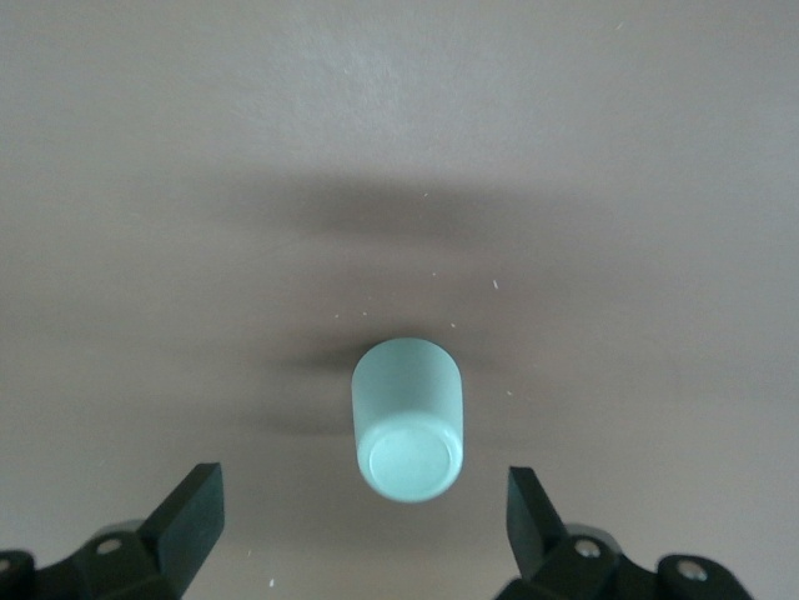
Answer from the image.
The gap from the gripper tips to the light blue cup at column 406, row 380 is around 117 millimetres.
